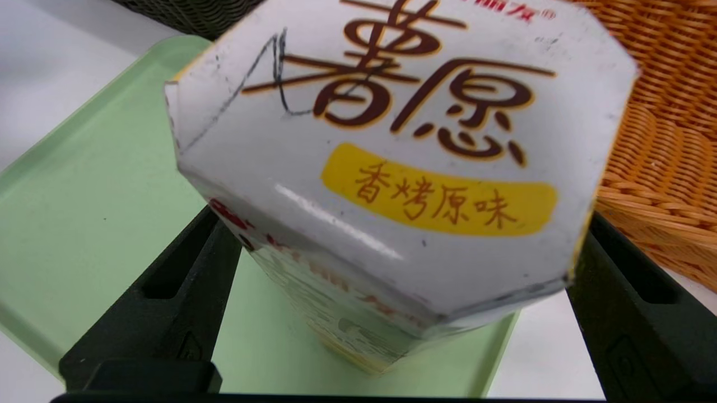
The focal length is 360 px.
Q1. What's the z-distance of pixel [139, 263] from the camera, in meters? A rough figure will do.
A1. 0.26 m.

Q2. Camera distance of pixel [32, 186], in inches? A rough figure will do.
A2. 11 in.

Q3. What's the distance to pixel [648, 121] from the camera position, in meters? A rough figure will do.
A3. 0.30 m.

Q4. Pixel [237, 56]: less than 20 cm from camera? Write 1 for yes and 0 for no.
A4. 1

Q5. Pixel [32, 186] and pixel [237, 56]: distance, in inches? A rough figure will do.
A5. 13 in.

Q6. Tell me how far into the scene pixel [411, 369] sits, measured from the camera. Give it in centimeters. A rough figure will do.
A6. 23 cm.

